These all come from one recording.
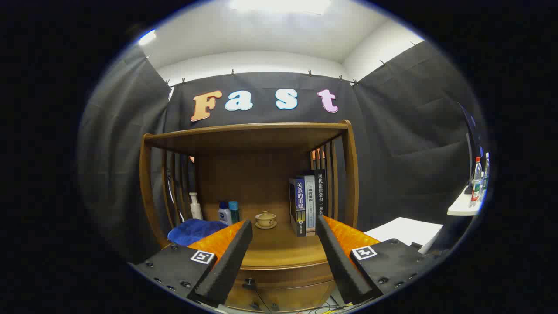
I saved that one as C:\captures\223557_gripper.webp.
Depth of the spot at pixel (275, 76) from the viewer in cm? 116.7
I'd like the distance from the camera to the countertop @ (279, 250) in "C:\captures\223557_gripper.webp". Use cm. 37.6
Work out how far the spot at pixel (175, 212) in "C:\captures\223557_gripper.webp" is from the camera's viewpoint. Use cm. 40.1
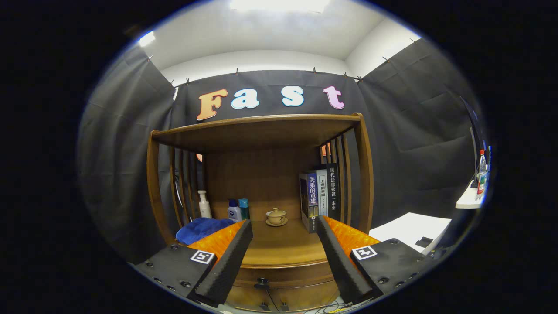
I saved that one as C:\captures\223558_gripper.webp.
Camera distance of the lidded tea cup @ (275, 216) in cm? 55.3
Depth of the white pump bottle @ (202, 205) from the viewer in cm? 52.1
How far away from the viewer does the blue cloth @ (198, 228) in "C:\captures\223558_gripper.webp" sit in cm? 38.1
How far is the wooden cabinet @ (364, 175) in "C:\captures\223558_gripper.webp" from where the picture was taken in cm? 31.2
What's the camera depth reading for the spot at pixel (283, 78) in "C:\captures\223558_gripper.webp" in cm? 114.7
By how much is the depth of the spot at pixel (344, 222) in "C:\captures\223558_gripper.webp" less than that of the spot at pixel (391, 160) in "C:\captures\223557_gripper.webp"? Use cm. 56.0
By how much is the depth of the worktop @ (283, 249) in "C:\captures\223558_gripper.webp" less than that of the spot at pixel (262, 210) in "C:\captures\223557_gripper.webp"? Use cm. 29.5
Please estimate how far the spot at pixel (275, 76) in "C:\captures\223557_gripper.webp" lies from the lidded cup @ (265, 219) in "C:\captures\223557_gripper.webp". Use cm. 139.7
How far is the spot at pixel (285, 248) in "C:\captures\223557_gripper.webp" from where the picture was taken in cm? 39.1
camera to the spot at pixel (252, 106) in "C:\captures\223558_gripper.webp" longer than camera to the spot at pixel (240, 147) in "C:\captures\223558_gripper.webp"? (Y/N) Y.
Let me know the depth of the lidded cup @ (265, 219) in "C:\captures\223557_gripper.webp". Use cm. 56.1
